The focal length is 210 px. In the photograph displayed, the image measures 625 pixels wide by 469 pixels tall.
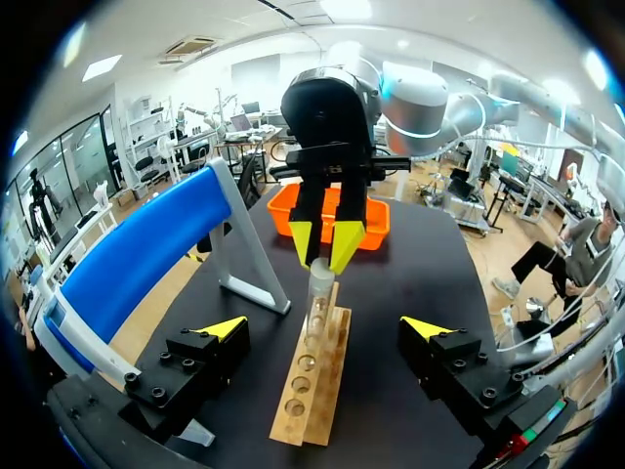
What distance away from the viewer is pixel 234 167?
2.302 meters

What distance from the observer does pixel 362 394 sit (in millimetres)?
249

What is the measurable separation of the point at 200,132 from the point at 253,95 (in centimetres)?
289.6

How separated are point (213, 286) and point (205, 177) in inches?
11.04

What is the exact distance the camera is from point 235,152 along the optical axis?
242.6cm

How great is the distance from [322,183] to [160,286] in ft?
5.649

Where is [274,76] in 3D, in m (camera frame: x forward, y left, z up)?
(3.940, 1.219, 4.336)

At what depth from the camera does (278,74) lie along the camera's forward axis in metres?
3.889

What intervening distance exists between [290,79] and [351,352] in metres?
5.697

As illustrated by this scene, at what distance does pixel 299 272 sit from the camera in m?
0.440

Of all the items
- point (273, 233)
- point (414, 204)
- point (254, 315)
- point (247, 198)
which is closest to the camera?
point (254, 315)

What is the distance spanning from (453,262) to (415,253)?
113 millimetres

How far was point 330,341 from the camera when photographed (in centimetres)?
29.8

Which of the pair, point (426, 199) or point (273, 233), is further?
point (426, 199)

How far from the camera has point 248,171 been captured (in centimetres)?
96.2

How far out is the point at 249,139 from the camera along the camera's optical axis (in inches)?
63.23

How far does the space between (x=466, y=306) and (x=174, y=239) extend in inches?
20.52

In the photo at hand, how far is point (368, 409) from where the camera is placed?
0.749ft

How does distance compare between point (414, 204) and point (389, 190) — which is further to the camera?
point (389, 190)

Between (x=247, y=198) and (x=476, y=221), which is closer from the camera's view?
(x=247, y=198)

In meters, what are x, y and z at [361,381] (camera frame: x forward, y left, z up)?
(0.266, -0.061, -0.211)

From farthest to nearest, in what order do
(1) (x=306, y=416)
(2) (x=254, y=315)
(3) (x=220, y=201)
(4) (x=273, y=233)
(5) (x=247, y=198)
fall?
1. (5) (x=247, y=198)
2. (4) (x=273, y=233)
3. (2) (x=254, y=315)
4. (3) (x=220, y=201)
5. (1) (x=306, y=416)

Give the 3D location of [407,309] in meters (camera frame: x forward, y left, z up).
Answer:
(0.368, -0.167, -0.126)
